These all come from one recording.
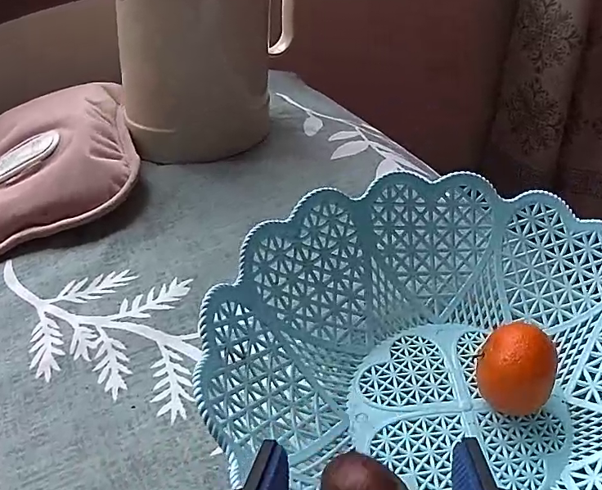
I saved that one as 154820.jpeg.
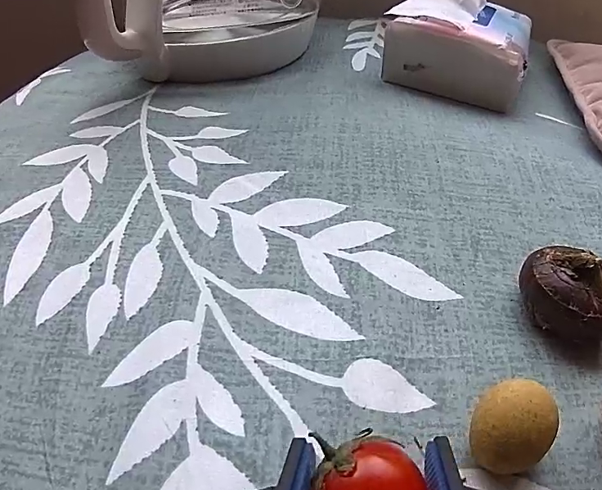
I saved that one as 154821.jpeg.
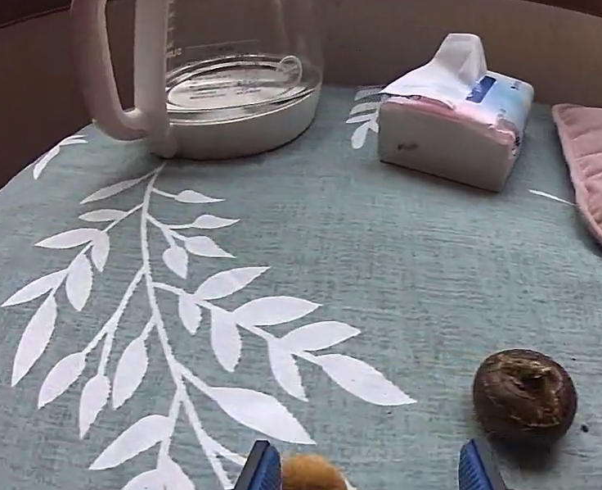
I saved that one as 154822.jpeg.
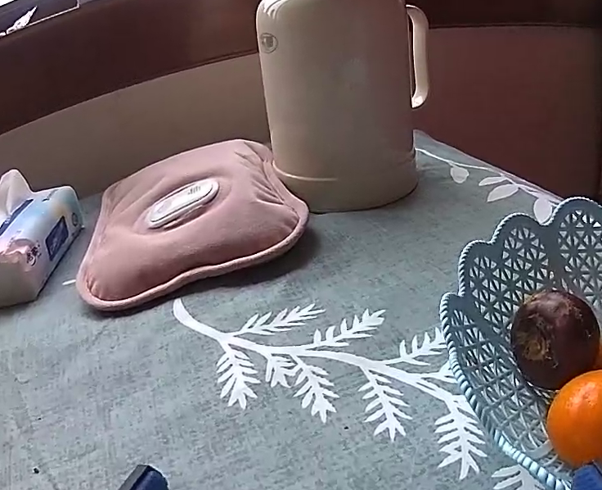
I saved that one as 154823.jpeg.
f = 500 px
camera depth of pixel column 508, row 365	20.0 centimeters
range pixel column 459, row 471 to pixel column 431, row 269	15.0 centimeters
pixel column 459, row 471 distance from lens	17.6 centimeters
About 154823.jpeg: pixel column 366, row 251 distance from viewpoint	33.2 centimeters
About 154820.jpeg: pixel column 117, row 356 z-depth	23.3 centimeters
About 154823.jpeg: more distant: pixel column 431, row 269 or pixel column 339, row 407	pixel column 431, row 269
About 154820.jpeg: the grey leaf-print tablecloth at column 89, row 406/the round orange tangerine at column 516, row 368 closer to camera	the round orange tangerine
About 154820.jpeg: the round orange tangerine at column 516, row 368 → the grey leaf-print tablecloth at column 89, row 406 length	18.8 centimeters
